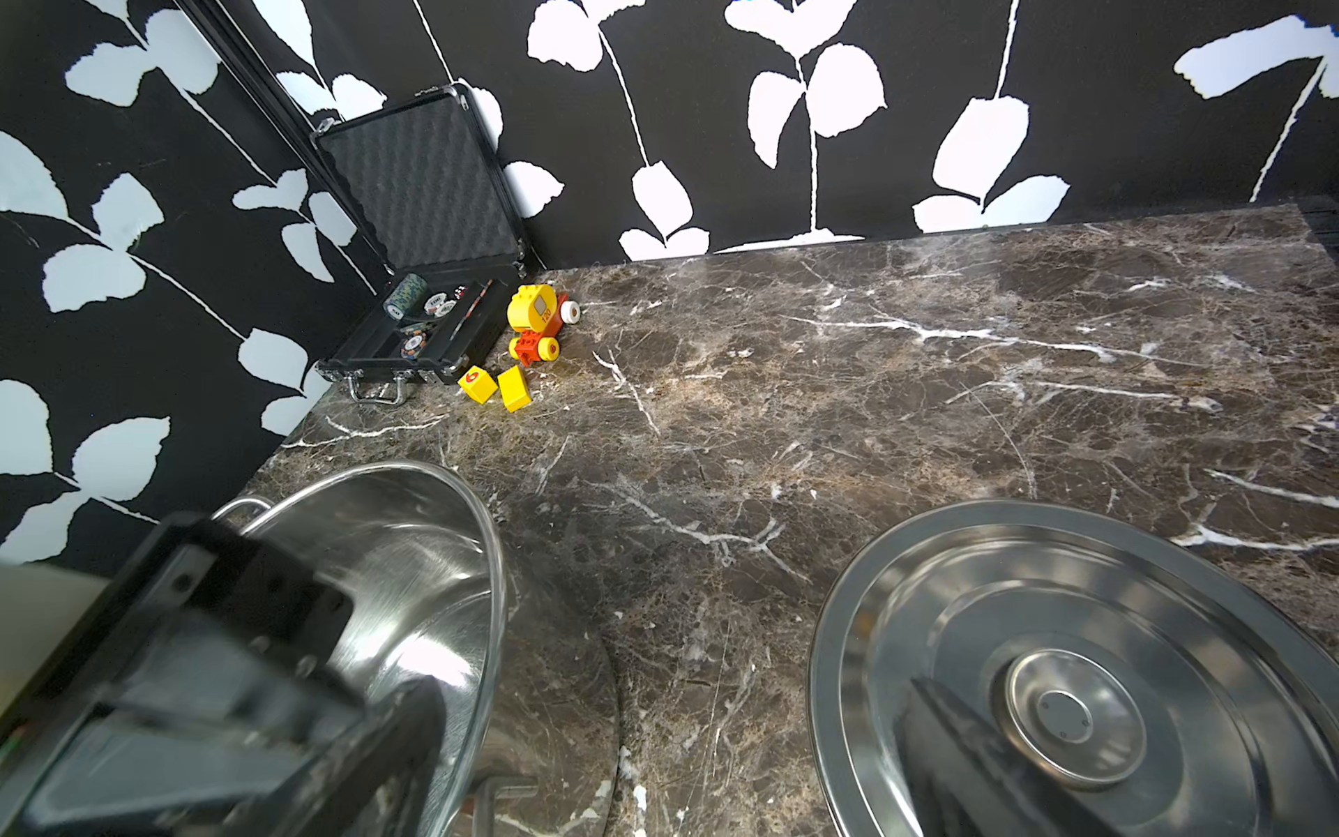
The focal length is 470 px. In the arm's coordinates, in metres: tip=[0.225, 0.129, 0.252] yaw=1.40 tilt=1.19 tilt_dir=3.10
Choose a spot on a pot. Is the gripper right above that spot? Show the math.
Pot: at (392, 530)
Spot straight below the gripper: (791, 806)
Error right in the picture ≈ -0.219 m
Error up in the picture ≈ 0.127 m
Picture right, in the arm's axes = (cos(yaw), sin(yaw)) = (cos(1.40), sin(1.40)) = (0.170, 0.985)
Picture up, in the arm's axes = (-sin(yaw), cos(yaw)) = (-0.985, 0.170)
Move = error right × picture right + error up × picture up = -0.219 × (0.170, 0.985) + 0.127 × (-0.985, 0.170) = (-0.162, -0.194) m
New position = tip + move = (0.225, 0.129) + (-0.162, -0.194) = (0.063, -0.065) m
Length of the move = √((-0.162)² + (-0.194)²) = 0.253 m
Lined up (within 0.02 m)? 0.253 ≥ 0.02, so no
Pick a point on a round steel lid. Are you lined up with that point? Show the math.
Round steel lid: at (1146, 678)
Spot straight below the gripper: (791, 806)
Error right in the picture ≈ 0.192 m
Error up in the picture ≈ 0.046 m
Picture right, in the arm's axes = (cos(yaw), sin(yaw)) = (cos(1.40), sin(1.40)) = (0.170, 0.985)
Picture up, in the arm's axes = (-sin(yaw), cos(yaw)) = (-0.985, 0.170)
Move = error right × picture right + error up × picture up = 0.192 × (0.170, 0.985) + 0.046 × (-0.985, 0.170) = (-0.013, 0.197) m
New position = tip + move = (0.225, 0.129) + (-0.013, 0.197) = (0.212, 0.326) m
Length of the move = √((-0.013)² + 0.197²) = 0.197 m
Lined up (within 0.02 m)? 0.197 ≥ 0.02, so no
